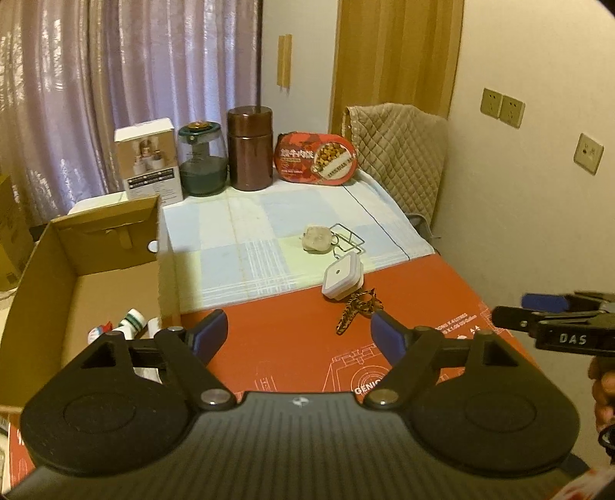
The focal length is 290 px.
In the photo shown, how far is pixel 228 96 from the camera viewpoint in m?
1.360

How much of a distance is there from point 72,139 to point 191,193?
3.776ft

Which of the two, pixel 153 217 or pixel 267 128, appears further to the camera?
pixel 267 128

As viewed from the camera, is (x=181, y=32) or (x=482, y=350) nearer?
(x=482, y=350)

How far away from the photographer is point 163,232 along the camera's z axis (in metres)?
0.378

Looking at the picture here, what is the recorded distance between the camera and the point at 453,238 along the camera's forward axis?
1029mm

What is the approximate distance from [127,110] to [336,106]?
1.089m

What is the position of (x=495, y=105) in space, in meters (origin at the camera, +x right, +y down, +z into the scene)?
(0.642, -0.456, 0.702)

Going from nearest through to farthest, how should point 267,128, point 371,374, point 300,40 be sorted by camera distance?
point 371,374
point 267,128
point 300,40

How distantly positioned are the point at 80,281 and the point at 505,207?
3.810ft

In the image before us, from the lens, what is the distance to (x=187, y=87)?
1.218 metres

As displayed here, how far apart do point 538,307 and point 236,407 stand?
278 mm

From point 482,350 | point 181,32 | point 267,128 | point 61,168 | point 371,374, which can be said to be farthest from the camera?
point 61,168

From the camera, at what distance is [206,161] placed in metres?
0.611

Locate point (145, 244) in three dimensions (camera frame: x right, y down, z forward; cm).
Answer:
(-26.5, 0.1, 44.1)

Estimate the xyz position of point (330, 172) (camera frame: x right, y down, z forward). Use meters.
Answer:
(0.076, -0.180, 0.707)

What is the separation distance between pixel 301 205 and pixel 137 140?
390 mm

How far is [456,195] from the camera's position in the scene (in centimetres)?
97.3

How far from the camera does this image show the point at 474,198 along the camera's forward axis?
893 millimetres

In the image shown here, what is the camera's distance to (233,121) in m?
0.595

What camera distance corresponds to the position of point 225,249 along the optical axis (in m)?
0.511

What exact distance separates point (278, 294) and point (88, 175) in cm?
149.4

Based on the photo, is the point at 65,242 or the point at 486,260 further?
the point at 486,260
